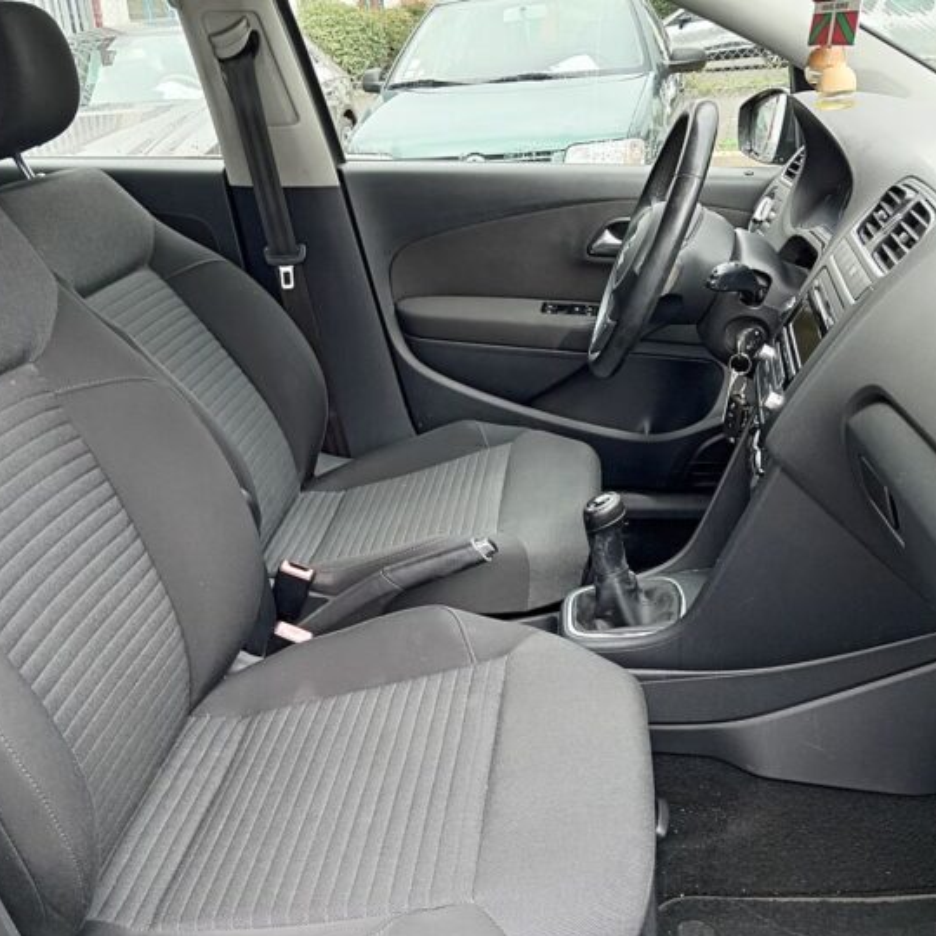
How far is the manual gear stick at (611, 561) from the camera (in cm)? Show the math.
Endpoints: (593, 496), (627, 628)
Physical size ≈ 15.7 cm
Size in the image = √((627 − 593)² + (628 − 496)²) = 136 px
Focal length ≈ 1000 px
Distance from the camera = focal length × physical size ÷ size in the image = 1000 × 15.7 ÷ 136 = 115.4 cm
